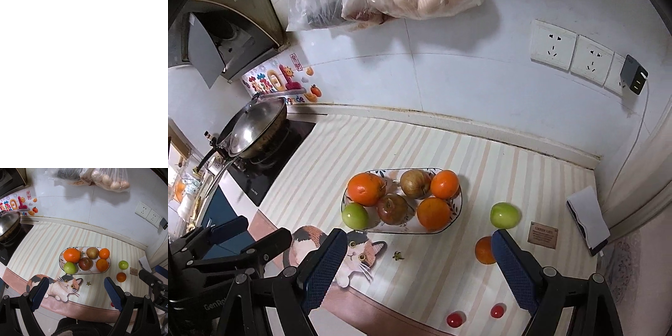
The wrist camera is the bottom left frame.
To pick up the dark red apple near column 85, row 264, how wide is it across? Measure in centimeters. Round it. 6 cm, roughly.
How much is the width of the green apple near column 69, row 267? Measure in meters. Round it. That'd be about 0.06 m.
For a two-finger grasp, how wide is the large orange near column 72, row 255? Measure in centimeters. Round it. It's about 8 cm across.
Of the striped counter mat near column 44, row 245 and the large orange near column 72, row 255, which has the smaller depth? The closer one is the large orange.
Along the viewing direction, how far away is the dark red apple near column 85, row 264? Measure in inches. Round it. Its depth is about 14 in.
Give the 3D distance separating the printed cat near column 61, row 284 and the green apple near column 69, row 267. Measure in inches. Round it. It's about 4 in.
